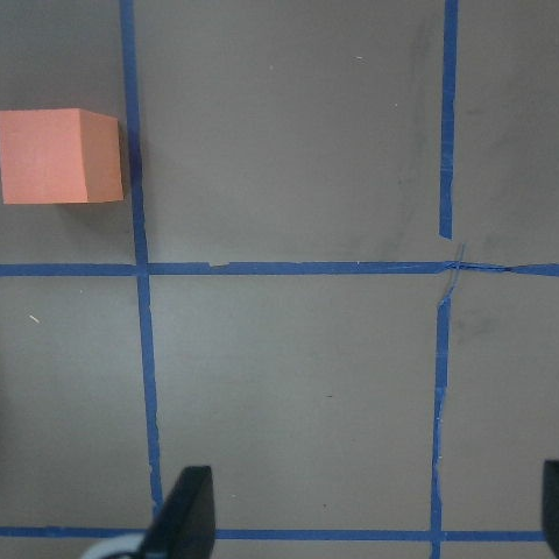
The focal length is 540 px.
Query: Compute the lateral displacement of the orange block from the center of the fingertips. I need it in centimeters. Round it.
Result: left by 20 centimeters
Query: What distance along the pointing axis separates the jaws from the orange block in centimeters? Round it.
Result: 22 centimeters
